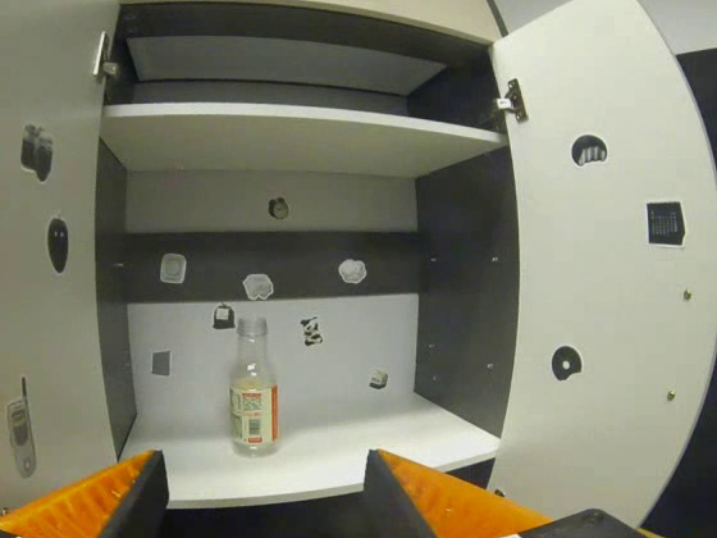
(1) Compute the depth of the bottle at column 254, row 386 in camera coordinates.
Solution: Somewhere near 45.0 centimeters.
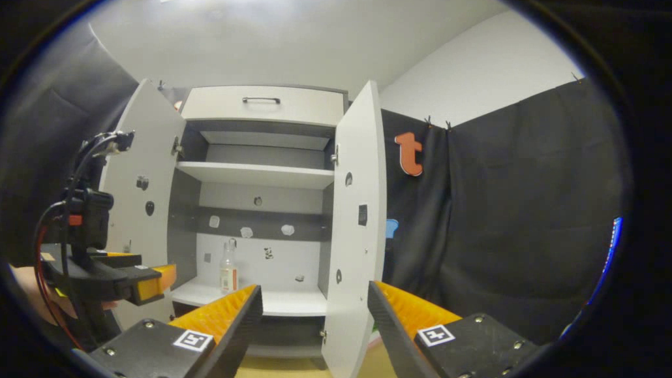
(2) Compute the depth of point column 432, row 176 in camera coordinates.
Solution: Somewhere near 112.7 centimeters.
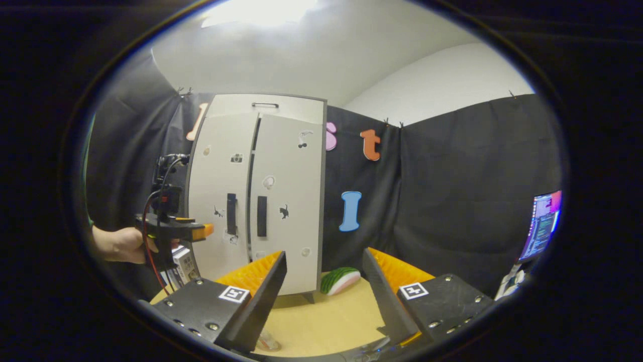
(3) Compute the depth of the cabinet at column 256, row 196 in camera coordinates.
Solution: Somewhere near 52.5 centimeters.
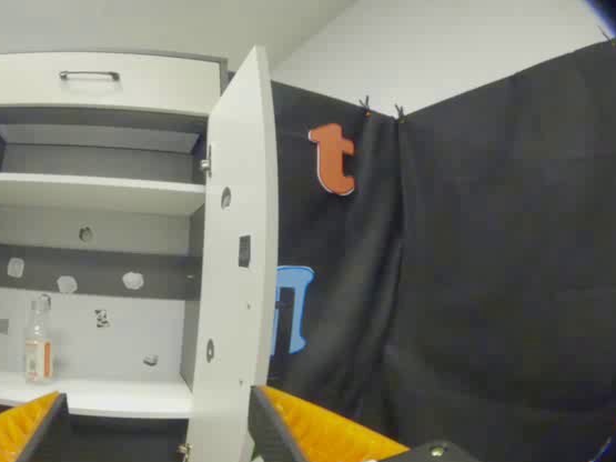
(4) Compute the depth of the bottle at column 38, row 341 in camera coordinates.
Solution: Somewhere near 51.6 centimeters.
